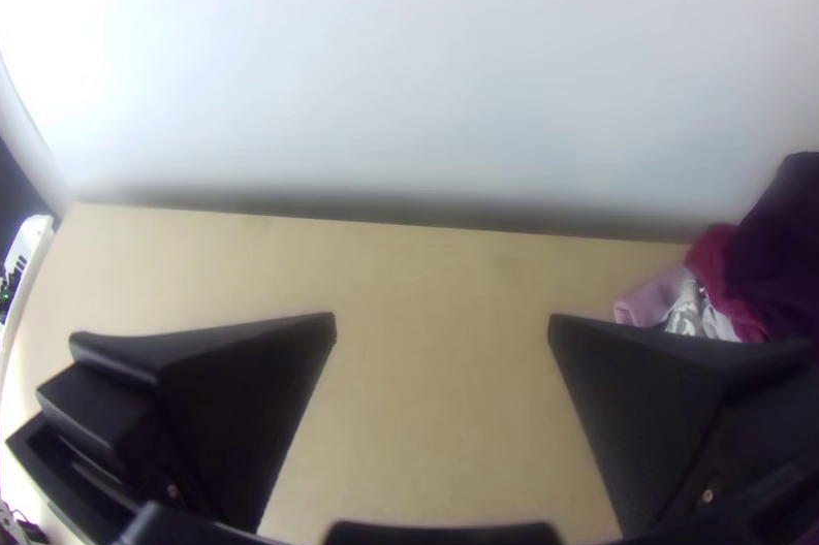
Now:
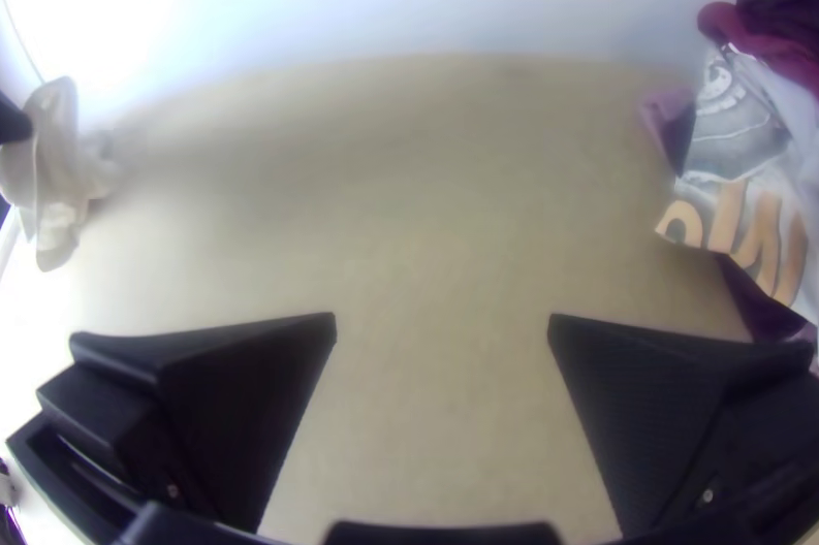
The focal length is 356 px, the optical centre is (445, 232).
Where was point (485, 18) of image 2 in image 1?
[483, 165]
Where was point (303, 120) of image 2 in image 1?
[311, 303]
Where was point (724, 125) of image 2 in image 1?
hidden
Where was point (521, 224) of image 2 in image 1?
[495, 436]
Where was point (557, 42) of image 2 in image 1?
[551, 187]
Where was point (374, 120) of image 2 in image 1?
[377, 318]
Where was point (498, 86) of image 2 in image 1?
[489, 281]
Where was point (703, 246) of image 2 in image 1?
hidden
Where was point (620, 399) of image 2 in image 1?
on the gripper
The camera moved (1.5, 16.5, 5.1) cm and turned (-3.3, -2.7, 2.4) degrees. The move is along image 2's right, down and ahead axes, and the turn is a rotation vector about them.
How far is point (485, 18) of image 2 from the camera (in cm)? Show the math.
Match in image 1: (483, 165)
Lens distortion: too large to triangulate
Estimated depth ≈ 40.7 cm
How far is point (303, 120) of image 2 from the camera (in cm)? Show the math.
Match in image 1: (311, 303)
Lens distortion: too large to triangulate
Estimated depth ≈ 30.5 cm
